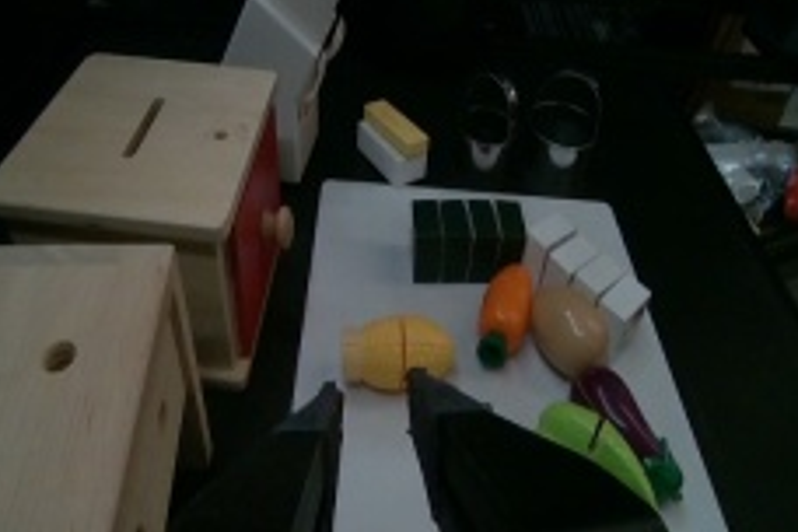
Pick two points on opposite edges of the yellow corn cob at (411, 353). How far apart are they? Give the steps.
Real size ≈ 6.9 cm
Edge pixels: (344, 353), (453, 353)
Size in pixels = 453 - 344 = 109 px
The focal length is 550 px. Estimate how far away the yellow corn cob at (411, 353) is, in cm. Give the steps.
Depth = focal length × real size / size in pixels = 550 × 6.9 / 109 = 34.8 cm
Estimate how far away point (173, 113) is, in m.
0.355
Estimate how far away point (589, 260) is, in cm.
39.0
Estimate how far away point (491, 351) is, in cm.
36.9
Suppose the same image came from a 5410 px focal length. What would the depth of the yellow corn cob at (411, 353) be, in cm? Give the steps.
Depth = focal length × real size / size in pixels = 5410 × 6.9 / 109 = 342.5 cm
